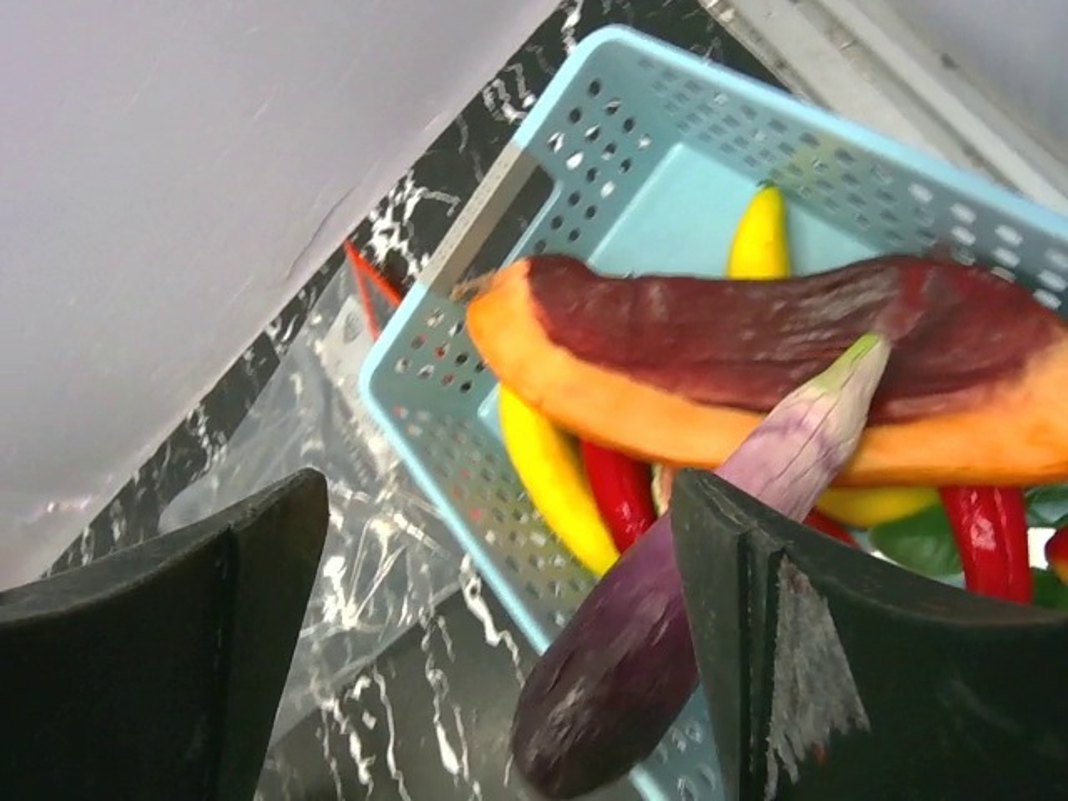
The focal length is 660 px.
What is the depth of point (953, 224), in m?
0.21
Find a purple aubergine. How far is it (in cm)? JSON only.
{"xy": [603, 696], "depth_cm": 17.9}
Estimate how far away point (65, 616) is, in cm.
6.8
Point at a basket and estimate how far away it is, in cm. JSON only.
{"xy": [654, 141], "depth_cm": 33.5}
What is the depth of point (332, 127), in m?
0.44
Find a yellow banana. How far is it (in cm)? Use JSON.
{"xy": [543, 454], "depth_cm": 31.4}
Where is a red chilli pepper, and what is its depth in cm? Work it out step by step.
Pixel: (621, 479)
Opposite edges: (595, 499), (650, 483)
Span in the image = sqrt((650 - 595)**2 + (499 - 483)**2) = 57 px
Real span ~ 2.5 cm
Distance = focal length * real span / span in the image = 660 * 2.5 / 57 = 28.9 cm
